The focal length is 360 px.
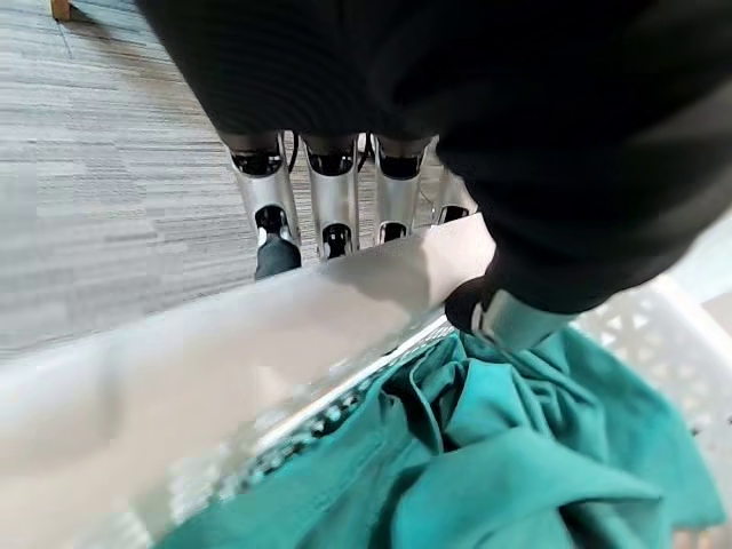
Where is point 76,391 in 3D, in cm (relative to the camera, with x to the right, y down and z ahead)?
(-6.4, 2.0, 7.6)

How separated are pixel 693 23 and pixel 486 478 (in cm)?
15.1

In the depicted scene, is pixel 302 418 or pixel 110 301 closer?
pixel 302 418

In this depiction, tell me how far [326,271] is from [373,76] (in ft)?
0.200

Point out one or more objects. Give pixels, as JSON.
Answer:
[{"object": "teal cloth", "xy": [514, 459]}]

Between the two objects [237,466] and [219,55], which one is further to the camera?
[237,466]

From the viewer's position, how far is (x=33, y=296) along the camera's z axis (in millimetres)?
590

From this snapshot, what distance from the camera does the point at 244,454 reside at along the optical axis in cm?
11.0

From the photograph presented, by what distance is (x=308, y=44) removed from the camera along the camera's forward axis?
59 millimetres

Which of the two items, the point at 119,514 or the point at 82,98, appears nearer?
the point at 119,514

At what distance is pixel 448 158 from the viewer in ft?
0.214

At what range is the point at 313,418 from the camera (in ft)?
0.444

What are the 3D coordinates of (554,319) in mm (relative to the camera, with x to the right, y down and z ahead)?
(48, 6, 95)

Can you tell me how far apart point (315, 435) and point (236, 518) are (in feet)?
0.129

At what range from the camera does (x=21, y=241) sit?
617 millimetres

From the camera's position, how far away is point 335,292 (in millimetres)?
110

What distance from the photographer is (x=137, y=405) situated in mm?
81
